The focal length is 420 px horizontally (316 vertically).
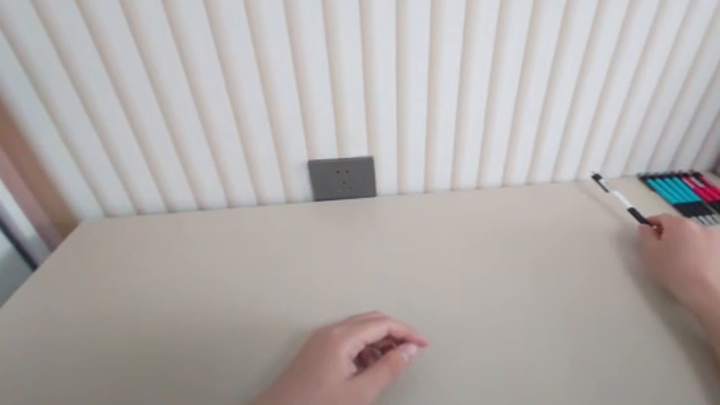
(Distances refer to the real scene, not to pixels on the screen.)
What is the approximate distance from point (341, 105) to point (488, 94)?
0.189m

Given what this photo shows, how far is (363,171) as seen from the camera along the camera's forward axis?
597mm

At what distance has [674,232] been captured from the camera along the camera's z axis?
439mm

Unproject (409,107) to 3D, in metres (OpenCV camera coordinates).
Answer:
(0.060, -0.154, 0.511)

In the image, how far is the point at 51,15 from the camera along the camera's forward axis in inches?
15.77

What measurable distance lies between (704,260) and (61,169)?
0.746 metres

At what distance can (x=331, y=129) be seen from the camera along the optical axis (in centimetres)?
53.5

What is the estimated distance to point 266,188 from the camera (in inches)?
24.66

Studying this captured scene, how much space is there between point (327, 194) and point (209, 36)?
319 mm

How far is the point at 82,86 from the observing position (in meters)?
0.477

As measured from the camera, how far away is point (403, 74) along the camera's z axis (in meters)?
0.469

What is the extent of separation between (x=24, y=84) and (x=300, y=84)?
29.0cm

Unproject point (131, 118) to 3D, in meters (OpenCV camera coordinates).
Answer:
(-0.267, -0.132, 0.515)

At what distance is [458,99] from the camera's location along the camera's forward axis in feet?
1.656

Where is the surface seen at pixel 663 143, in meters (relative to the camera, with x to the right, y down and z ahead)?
(0.458, -0.106, 0.582)

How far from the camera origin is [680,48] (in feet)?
1.460

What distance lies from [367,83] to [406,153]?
0.483 ft

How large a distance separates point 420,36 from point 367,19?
0.065 meters
